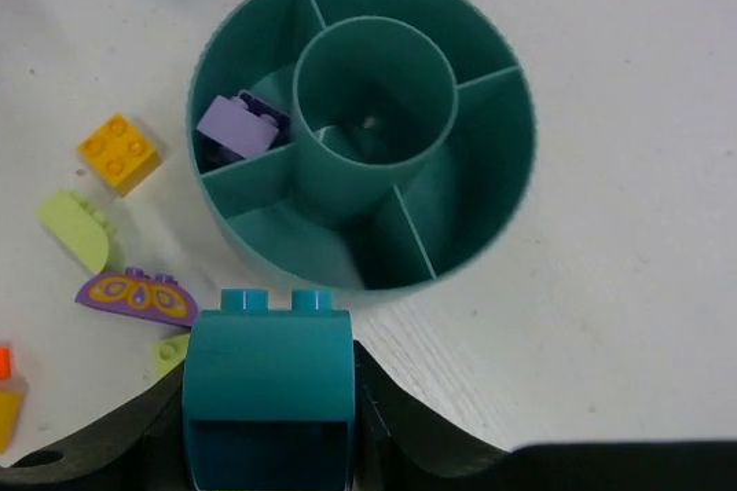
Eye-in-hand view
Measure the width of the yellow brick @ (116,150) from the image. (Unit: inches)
Roughly 1.4 inches
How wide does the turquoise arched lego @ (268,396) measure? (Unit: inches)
Roughly 1.3 inches
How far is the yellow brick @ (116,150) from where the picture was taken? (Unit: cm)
Roughly 29.7 centimeters
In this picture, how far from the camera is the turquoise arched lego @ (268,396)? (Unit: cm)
Roughly 10.3 centimeters
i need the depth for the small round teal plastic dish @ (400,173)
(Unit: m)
Roughly 0.205 meters
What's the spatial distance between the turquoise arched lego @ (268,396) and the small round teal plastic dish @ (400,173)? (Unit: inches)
Roughly 5.0 inches
